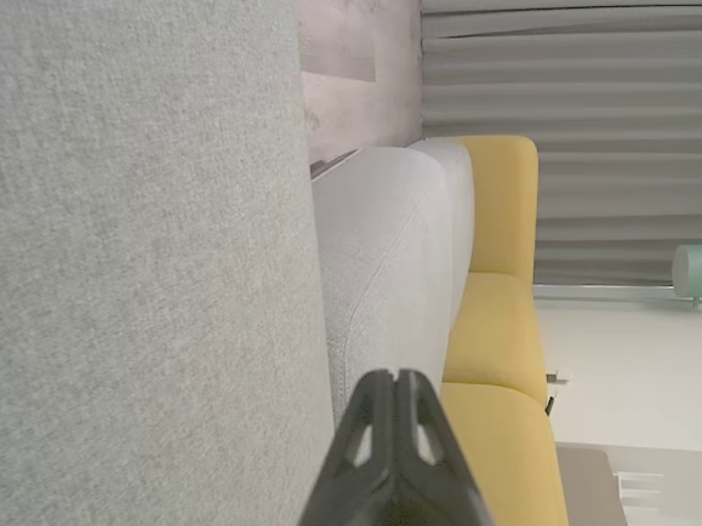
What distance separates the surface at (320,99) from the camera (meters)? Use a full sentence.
The distance from the camera to the surface at (320,99) is 1.63 m.
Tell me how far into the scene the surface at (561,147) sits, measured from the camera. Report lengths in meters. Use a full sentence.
Seen from the camera, the surface at (561,147) lies at a depth of 3.47 m.
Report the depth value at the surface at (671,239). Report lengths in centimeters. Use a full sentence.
The surface at (671,239) appears at a camera distance of 345 cm.
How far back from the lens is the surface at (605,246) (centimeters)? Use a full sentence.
The range from the camera to the surface at (605,246) is 354 cm.
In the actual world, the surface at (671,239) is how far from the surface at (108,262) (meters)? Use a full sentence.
Taking depth into account, the surface at (671,239) and the surface at (108,262) are 3.83 m apart.
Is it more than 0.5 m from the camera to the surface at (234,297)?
no
